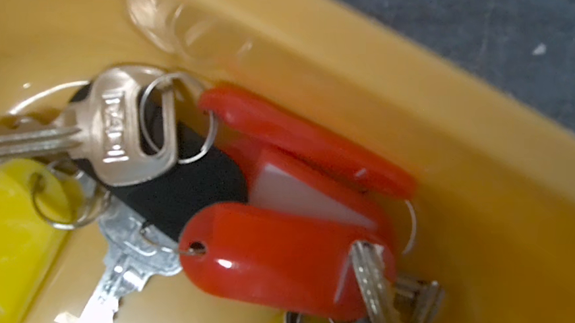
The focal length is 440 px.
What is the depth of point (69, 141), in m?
0.097
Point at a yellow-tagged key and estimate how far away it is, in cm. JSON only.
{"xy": [6, 254], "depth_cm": 10.4}
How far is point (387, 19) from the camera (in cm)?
10.6
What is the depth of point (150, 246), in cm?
10.7
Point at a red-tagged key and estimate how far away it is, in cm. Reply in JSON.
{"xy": [265, 257], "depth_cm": 9.4}
